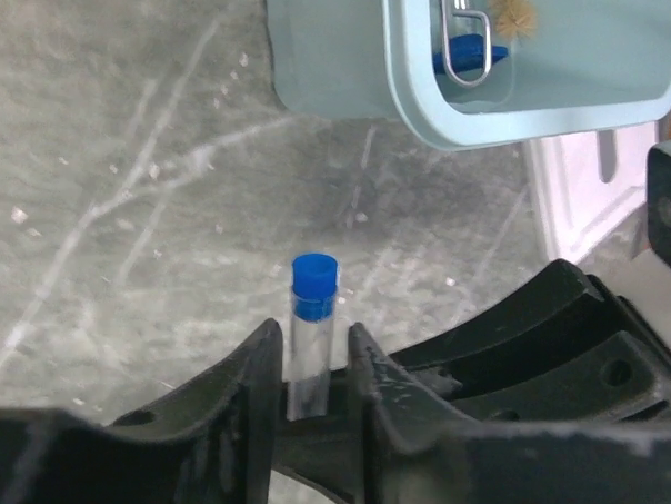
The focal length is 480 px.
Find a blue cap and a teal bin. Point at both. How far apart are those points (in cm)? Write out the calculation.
Blue cap: at (313, 266), depth ≈ 13.1 cm
Teal bin: at (599, 66), depth ≈ 29.5 cm
Gap across the image ≈ 21.2 cm
Depth gap = 29.5 - 13.1 = 16.4 cm
Distance = √(gap across the image² + depth gap²) = √(21.2² + 16.4²) = 26.8 cm
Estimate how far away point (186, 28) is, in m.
0.253
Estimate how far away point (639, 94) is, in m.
0.272
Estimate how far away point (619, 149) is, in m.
0.495
